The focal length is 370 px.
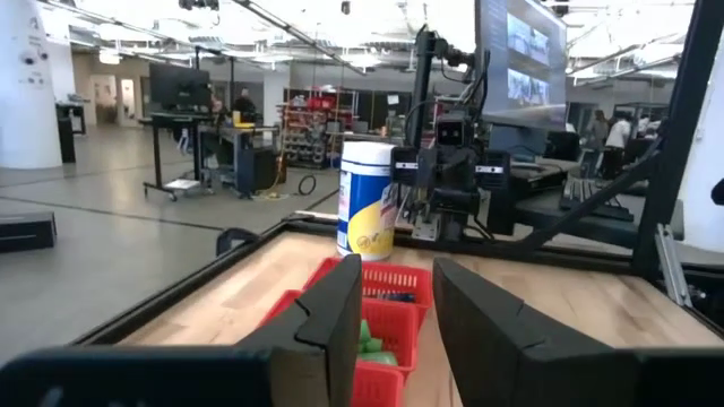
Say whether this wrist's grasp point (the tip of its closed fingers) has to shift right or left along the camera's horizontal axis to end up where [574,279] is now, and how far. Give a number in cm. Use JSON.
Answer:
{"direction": "right", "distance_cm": 32.4}

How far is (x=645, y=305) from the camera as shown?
508 mm

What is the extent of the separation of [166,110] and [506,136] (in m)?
2.217

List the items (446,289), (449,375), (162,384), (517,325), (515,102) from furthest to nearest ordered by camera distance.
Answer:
1. (515,102)
2. (449,375)
3. (446,289)
4. (517,325)
5. (162,384)

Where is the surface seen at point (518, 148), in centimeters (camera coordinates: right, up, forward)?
(40.0, 15.2, 95.2)

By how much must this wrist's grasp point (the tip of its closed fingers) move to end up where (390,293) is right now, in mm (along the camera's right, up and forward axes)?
(20, -84, 328)

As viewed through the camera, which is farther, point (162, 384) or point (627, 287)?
point (627, 287)

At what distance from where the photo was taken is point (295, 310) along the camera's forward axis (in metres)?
0.072

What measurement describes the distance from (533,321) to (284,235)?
0.670 metres

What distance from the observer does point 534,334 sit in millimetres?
62

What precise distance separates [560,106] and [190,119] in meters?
2.223

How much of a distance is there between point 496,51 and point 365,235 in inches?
21.09

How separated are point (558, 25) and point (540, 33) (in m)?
0.126

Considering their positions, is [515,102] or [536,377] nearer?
[536,377]

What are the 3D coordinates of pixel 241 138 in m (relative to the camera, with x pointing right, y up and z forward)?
(-0.868, 0.480, 2.562)

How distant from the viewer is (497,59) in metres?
0.814

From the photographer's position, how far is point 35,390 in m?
0.036

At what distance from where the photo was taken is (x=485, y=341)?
70 mm

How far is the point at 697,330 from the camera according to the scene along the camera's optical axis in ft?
1.492

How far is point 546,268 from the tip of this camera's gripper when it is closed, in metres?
0.592

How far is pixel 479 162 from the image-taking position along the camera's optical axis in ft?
1.895

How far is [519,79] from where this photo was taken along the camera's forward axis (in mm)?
886

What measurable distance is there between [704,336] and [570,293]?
0.148 meters

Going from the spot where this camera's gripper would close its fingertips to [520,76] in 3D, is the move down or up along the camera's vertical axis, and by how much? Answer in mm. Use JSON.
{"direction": "up", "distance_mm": 339}

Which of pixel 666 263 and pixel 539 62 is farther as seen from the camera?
pixel 539 62

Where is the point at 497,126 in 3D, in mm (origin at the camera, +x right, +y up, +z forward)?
(322, 197, 891)

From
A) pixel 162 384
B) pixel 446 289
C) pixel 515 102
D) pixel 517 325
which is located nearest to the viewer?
pixel 162 384
